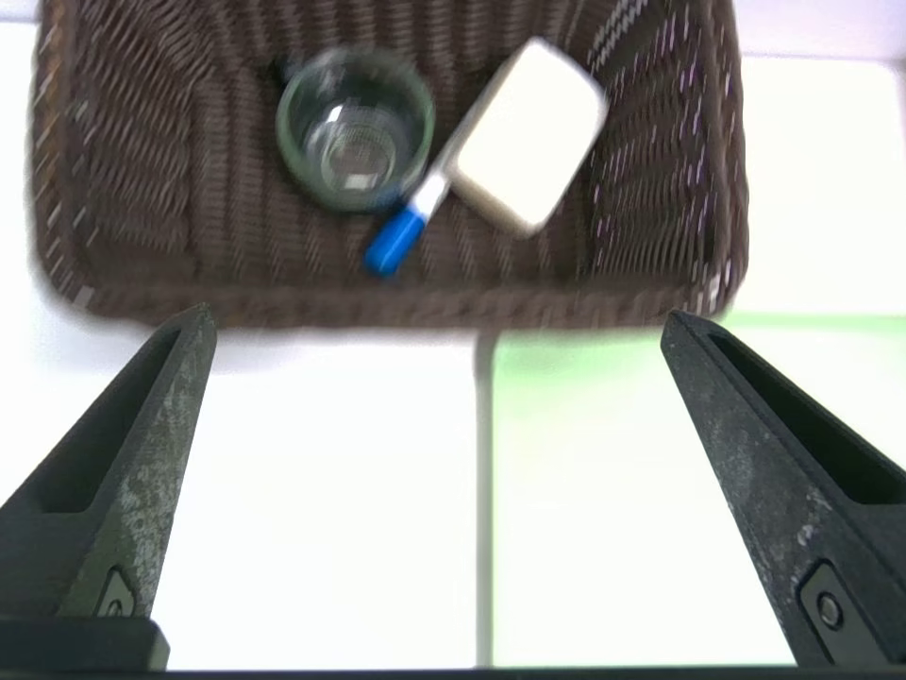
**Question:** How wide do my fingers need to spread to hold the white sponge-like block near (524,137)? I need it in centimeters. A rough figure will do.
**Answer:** Somewhere near 7 centimeters.

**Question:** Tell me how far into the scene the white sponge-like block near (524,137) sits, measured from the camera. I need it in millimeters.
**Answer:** 323 millimeters.

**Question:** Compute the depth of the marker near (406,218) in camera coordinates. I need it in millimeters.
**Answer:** About 332 millimeters from the camera.

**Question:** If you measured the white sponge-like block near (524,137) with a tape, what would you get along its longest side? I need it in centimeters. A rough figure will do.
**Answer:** 10 centimeters, roughly.

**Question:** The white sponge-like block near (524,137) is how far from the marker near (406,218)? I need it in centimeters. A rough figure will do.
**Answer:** It's about 8 centimeters.

